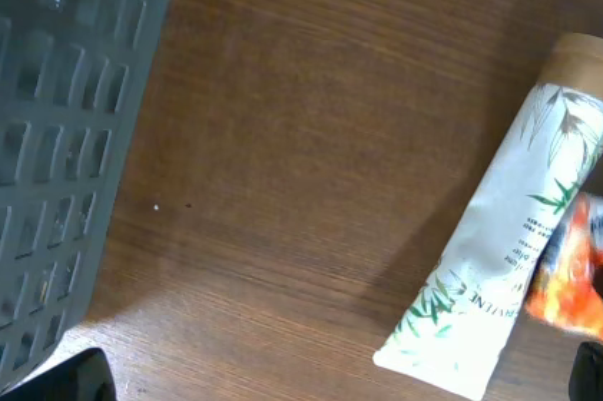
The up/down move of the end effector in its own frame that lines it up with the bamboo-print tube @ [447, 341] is 112 mm down.
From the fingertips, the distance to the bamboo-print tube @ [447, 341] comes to 183 mm.
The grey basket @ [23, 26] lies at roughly 173 mm from the camera.
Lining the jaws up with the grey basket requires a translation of 120 mm left and 57 mm up.
